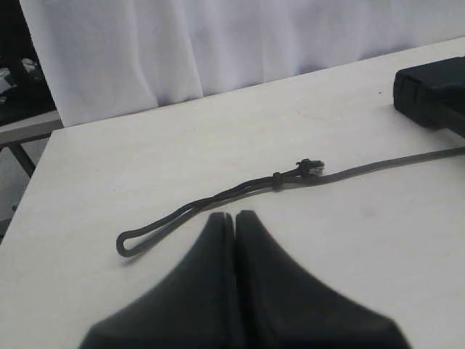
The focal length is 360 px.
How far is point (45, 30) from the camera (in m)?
0.568
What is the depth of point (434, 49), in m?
0.706
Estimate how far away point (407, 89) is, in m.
0.487
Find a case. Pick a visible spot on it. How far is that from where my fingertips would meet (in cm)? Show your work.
Where the fingertips would meet: pixel (236, 253), depth ≈ 12.0 cm
Case: pixel (432, 95), depth ≈ 44.4 cm
Ahead = object depth - fingertip depth = 44.4 - 12.0 = 32.4 cm
Right of the fingertips ≈ 24.6 cm
Down from the fingertips ≈ -10.9 cm
Total distance = √(ahead² + right² + down²) = √(32.4² + 24.6² + (-10.9)²) = 42.1 cm
